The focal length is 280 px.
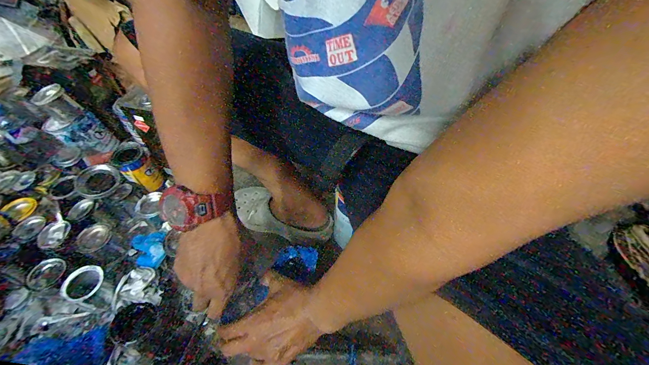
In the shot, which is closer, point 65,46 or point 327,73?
point 327,73

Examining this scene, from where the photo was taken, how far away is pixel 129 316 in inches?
21.24

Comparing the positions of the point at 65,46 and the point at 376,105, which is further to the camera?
the point at 65,46

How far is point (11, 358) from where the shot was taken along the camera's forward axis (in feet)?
1.651

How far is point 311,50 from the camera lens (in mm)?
248

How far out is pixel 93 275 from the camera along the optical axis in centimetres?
55.5

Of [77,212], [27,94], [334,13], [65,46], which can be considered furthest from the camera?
[65,46]

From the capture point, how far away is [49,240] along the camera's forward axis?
0.582 metres

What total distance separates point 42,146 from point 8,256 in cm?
31.0

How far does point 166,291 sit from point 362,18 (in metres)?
0.641

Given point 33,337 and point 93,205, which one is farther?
point 93,205

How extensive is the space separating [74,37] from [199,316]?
0.880 metres

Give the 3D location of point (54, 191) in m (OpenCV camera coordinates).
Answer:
(-0.658, 0.022, 0.675)

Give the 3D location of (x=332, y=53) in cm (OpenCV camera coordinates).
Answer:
(0.7, -10.8, 23.3)

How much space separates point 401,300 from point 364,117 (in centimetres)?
17.9

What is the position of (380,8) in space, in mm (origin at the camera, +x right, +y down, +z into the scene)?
(39, -122, 194)

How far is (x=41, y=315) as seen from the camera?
549 millimetres

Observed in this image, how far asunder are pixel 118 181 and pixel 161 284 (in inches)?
11.55

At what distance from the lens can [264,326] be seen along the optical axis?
1.210 feet

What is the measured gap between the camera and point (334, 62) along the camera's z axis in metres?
0.237

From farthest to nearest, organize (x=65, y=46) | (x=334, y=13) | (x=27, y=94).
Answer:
1. (x=65, y=46)
2. (x=27, y=94)
3. (x=334, y=13)

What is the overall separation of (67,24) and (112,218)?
0.622 meters

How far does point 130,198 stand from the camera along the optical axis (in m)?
0.678
